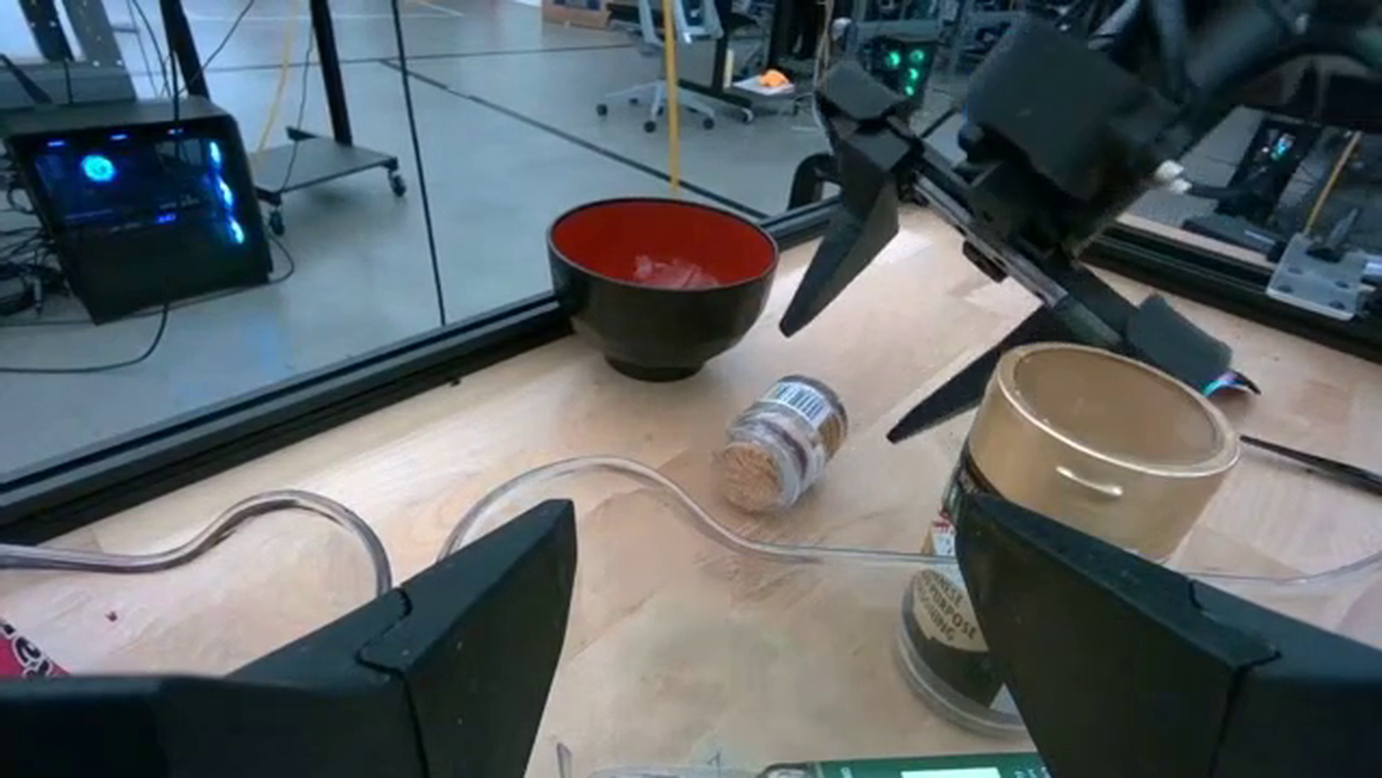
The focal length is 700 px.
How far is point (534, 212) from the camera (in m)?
2.699
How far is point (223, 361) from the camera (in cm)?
174.1
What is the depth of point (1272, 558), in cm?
29.2
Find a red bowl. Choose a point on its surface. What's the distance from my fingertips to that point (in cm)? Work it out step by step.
Where the fingertips would meet: at (761, 518), depth ≈ 11.0 cm
Red bowl: at (664, 262), depth ≈ 37.8 cm
Forward = object depth − fingertip depth = 37.8 − 11.0 = 26.8 cm
Right of the fingertips ≈ -2.8 cm
Down from the fingertips ≈ -9.1 cm
Total distance = √(forward² + right² + down²) = √(26.8² + (-2.8)² + (-9.1)²) = 28.4 cm
